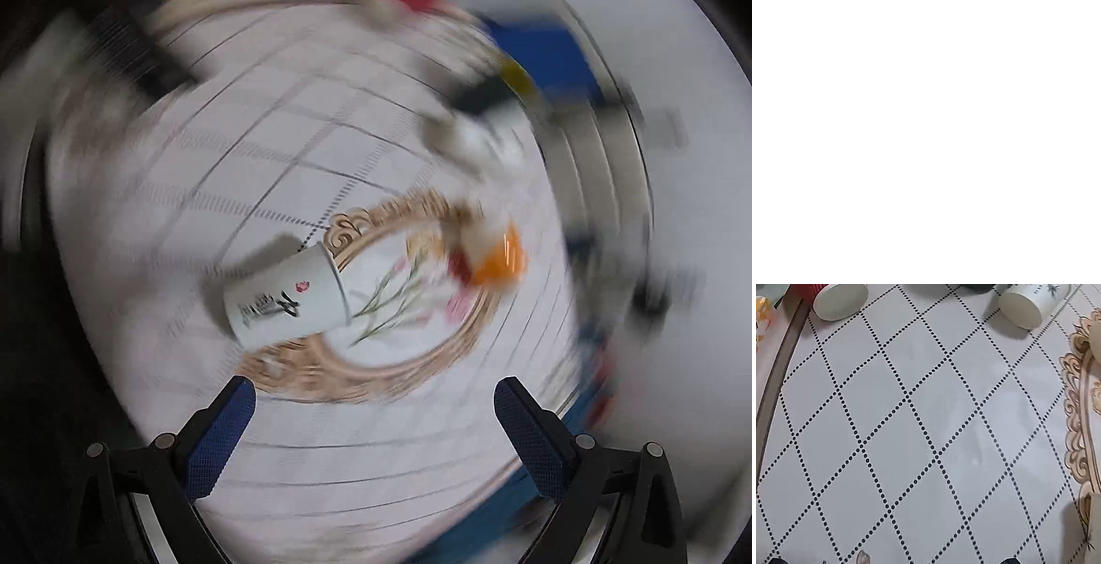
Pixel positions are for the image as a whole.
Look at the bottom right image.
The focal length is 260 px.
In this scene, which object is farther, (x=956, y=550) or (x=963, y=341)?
(x=963, y=341)

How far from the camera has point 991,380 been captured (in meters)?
0.263

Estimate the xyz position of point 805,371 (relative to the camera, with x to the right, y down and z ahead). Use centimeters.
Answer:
(-12.6, -6.1, 25.3)

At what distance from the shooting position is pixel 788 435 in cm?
22.9

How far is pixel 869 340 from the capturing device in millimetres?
269

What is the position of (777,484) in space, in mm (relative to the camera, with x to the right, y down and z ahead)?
(-142, 52, 212)

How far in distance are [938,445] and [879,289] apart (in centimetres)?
21.2

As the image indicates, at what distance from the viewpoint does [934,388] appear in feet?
0.835

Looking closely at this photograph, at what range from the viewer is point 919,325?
0.280 meters

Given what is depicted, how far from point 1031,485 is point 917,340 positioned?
0.185 metres

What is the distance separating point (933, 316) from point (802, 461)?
0.694 ft

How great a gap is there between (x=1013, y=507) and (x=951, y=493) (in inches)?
2.38

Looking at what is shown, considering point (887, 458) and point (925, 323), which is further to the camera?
point (925, 323)

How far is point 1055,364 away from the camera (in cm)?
27.9

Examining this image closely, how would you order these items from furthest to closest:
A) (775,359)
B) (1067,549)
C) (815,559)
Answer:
1. (775,359)
2. (1067,549)
3. (815,559)

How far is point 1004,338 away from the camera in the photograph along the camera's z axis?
0.284 metres

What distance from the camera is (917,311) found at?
28.7 centimetres

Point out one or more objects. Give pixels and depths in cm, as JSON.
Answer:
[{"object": "white bamboo-print cup", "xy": [1034, 291], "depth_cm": 24.4}]
